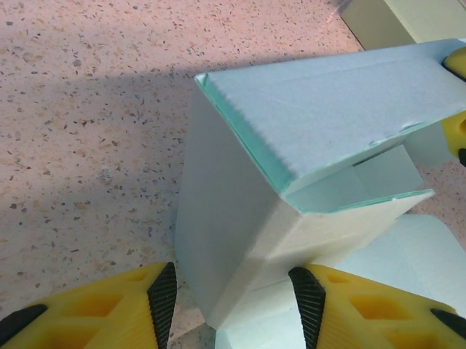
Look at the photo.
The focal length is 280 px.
Of the paper box at 300,170 and the pale green box at 381,23, which do my fingertips lie closer to?
[a] the paper box
[b] the pale green box
Answer: a
